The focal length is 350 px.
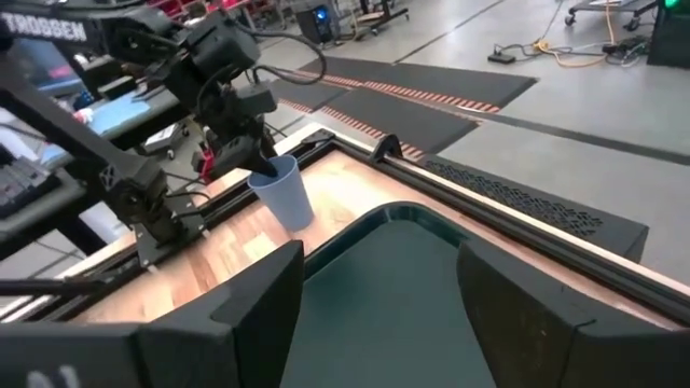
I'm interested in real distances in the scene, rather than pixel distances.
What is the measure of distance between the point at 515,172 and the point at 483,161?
0.204m

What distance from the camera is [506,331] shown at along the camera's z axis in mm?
78

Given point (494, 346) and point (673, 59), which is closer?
point (494, 346)

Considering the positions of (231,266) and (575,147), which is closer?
(231,266)

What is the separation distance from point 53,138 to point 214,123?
0.264 metres

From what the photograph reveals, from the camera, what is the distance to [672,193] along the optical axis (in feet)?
4.388

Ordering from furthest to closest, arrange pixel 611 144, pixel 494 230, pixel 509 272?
pixel 611 144 → pixel 494 230 → pixel 509 272

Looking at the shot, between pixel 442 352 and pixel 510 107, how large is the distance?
2236 mm

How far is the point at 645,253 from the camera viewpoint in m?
1.184

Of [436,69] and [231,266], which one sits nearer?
[231,266]

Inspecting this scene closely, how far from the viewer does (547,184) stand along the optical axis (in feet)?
5.233

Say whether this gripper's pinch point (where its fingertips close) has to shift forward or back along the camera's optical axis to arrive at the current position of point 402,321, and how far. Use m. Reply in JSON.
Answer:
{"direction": "forward", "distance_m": 0.290}

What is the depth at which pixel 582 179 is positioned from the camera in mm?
1551

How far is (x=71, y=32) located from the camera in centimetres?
42.9

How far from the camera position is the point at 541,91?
2269 millimetres

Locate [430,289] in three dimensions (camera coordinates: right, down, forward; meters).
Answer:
(0.100, 0.113, 0.420)

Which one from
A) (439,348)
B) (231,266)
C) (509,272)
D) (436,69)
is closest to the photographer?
(509,272)

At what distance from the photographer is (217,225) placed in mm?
697

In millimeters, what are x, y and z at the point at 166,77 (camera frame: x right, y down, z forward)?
(-230, -151, 440)

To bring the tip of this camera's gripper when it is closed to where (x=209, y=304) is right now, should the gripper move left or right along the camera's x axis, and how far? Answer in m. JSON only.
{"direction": "left", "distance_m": 0.037}

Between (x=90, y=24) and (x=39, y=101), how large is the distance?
18.7 cm

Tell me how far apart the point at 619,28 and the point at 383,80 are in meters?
1.892

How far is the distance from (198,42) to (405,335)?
0.435 meters

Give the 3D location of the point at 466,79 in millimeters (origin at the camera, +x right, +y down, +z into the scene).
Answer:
(952, -934, 2786)

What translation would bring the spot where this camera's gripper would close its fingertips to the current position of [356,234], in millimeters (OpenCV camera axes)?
(2, 40, 414)

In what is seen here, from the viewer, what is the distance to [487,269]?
0.085 m

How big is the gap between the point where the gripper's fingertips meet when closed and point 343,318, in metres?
0.345
